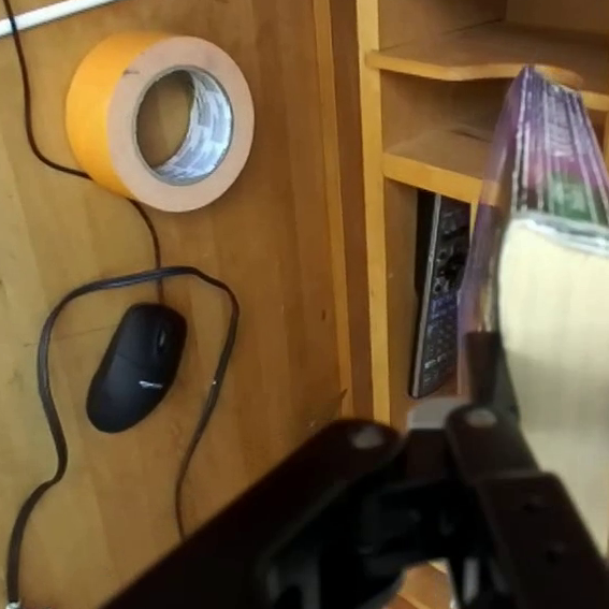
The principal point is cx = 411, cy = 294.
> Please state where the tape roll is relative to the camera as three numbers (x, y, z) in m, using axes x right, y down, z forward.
(-0.175, -0.147, 0.491)
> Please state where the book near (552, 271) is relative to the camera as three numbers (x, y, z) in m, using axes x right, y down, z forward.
(0.027, -0.004, 0.153)
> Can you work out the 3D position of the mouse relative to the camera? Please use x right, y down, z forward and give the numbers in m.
(-0.207, 0.057, 0.591)
